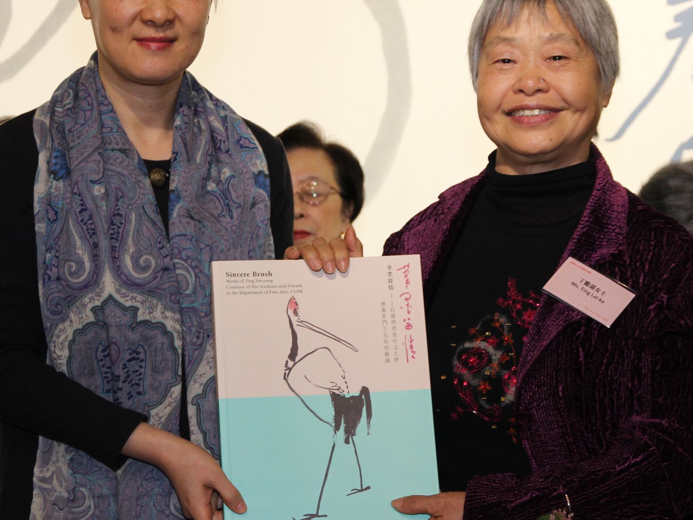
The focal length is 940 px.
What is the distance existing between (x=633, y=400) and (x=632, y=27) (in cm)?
244

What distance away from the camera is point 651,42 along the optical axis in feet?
11.4

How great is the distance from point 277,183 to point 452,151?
1946 mm

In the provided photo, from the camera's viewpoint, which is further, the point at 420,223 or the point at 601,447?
the point at 420,223

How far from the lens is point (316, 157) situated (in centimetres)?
325

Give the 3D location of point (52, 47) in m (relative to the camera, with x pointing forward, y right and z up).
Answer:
(3.57, -1.12, 0.81)

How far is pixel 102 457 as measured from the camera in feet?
4.45

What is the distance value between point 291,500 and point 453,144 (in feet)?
7.74

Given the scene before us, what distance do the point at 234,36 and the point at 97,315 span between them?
7.56ft

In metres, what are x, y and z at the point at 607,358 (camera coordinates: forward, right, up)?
(1.37, 0.38, -0.14)

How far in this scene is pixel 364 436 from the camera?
143 cm

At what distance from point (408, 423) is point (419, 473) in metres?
0.08

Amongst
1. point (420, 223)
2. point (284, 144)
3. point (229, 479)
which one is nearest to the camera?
point (229, 479)

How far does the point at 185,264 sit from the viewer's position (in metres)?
1.49

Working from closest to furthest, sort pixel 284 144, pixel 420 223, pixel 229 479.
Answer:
pixel 229 479 < pixel 420 223 < pixel 284 144

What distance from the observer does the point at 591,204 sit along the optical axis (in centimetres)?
146

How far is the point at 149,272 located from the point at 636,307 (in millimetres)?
735

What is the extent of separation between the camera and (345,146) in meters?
3.47

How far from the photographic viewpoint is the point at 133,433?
1.37 meters

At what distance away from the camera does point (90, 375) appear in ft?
4.73

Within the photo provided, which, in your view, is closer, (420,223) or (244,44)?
(420,223)

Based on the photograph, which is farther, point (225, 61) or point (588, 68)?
point (225, 61)

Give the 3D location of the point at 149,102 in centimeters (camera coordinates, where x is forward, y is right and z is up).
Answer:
(157, -33, 26)
